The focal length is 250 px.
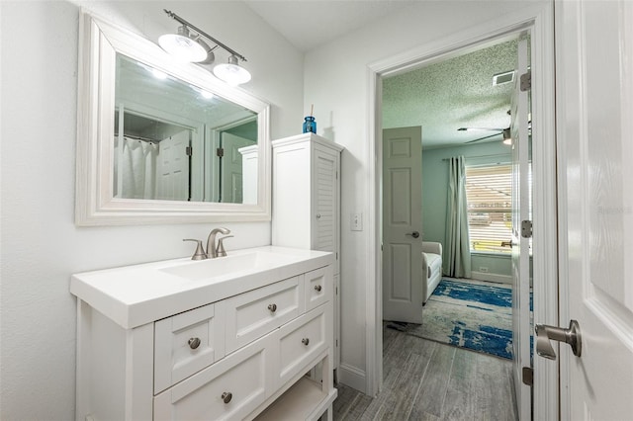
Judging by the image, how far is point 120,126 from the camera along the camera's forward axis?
1.05 m

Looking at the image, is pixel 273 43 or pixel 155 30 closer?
pixel 155 30

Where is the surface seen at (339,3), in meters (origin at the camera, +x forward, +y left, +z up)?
(1.58, -0.15, 1.31)

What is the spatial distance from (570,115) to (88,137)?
147 centimetres

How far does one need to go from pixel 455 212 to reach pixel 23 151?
17.6 ft

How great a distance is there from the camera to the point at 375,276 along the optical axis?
169cm

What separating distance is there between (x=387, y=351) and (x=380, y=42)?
7.98 feet

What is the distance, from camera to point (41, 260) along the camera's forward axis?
0.86 meters

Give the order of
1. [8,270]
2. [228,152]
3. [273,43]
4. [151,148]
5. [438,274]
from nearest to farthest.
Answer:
[8,270]
[151,148]
[228,152]
[273,43]
[438,274]

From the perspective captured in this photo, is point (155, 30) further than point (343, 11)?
No

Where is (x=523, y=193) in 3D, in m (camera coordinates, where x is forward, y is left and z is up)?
(1.31, -1.09, 0.09)

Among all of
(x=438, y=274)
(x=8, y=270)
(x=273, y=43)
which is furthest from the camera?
(x=438, y=274)

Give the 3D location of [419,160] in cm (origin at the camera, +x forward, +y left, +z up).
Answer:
(272, -113, 55)

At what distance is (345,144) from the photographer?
5.99 feet

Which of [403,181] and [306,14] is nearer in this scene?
[306,14]

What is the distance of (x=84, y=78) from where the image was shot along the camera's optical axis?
37.1 inches

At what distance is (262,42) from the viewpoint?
5.58 feet

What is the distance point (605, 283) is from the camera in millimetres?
340

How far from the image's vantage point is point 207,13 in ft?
4.50

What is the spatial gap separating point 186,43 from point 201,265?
104 cm

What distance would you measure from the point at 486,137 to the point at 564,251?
3917 mm

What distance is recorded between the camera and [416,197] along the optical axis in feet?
8.95

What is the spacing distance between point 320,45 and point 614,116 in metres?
2.06
